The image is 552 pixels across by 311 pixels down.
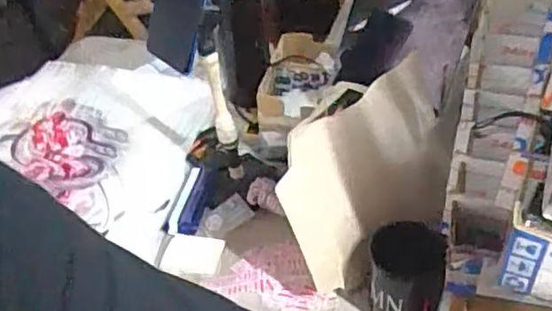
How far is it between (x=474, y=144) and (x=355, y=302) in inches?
9.00

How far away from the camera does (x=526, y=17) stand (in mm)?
908

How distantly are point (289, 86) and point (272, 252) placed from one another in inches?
12.41

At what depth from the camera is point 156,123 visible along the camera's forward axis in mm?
1016

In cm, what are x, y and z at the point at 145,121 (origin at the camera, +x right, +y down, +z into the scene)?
(-20.9, -5.3, 103.1)

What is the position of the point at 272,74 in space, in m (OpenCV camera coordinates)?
(-0.002, -0.127, 1.010)

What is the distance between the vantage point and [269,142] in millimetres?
909

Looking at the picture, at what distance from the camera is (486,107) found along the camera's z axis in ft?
2.431

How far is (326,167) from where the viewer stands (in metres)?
0.643

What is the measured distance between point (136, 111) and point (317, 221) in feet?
1.667

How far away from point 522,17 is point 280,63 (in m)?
0.368

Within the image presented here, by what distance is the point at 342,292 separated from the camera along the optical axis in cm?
71.5

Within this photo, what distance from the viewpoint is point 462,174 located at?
2.148ft

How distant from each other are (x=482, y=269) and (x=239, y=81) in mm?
569

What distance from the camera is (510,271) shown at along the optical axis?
48.5 cm

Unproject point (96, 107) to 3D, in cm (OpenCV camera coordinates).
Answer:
(-29.9, -7.9, 108.3)

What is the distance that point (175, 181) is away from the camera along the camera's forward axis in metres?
0.927

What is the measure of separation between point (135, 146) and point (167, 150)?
0.171 feet
